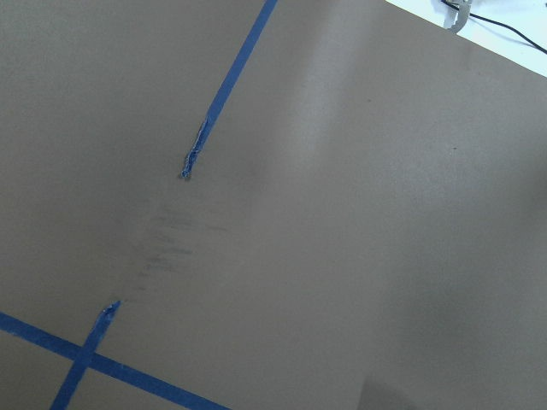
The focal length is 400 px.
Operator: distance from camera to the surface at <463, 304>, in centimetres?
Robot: Close to 32.5 centimetres.
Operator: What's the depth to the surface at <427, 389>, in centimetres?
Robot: Its depth is about 30.2 centimetres.
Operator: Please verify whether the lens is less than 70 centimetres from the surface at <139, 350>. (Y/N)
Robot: Y
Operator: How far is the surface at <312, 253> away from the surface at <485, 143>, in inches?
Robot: Just about 7.9 inches.
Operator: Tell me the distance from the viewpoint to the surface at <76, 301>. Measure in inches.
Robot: It's 11.1 inches away.
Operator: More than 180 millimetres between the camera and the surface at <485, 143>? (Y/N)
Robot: Y
